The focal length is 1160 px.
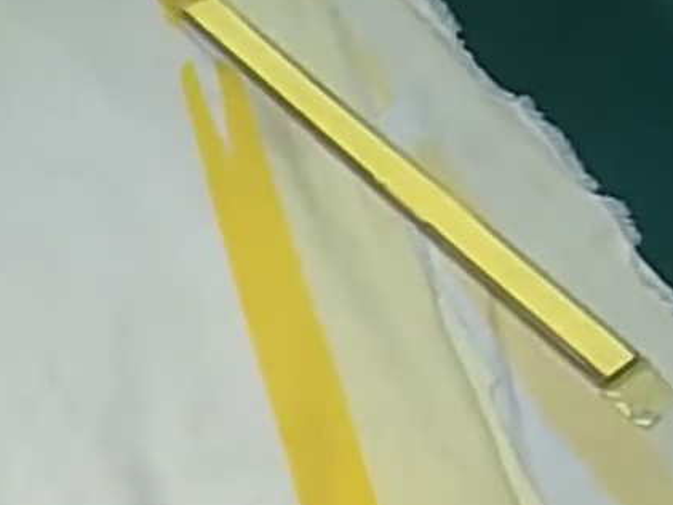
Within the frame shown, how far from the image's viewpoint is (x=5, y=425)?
11.20 inches

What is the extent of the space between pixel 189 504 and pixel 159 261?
0.239ft

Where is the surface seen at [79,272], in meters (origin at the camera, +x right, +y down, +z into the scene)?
(-0.068, 0.005, 0.313)

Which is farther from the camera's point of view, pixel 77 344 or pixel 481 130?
pixel 481 130

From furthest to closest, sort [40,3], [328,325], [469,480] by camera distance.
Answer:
[40,3] → [328,325] → [469,480]

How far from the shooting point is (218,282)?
12.10 inches

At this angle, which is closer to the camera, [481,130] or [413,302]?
[413,302]

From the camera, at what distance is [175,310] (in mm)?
303

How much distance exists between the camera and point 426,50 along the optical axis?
0.358m

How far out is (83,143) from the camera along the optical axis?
0.340 meters

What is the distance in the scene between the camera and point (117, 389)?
289 millimetres

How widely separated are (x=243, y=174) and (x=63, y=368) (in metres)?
0.075

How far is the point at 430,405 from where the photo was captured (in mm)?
279

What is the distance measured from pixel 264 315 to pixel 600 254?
90mm

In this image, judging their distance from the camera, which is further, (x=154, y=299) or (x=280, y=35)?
(x=280, y=35)

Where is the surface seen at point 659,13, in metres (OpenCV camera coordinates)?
(0.101, -0.074, 0.362)

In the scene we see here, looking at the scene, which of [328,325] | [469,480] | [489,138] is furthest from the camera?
[489,138]

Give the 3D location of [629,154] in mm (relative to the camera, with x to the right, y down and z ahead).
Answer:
(83, -28, 328)

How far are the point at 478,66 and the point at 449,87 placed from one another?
0.47 inches

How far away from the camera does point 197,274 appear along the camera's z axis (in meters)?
0.309

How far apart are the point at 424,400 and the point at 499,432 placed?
0.020 metres

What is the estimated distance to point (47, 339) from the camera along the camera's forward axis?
0.300 meters

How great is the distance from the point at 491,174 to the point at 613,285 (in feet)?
0.160
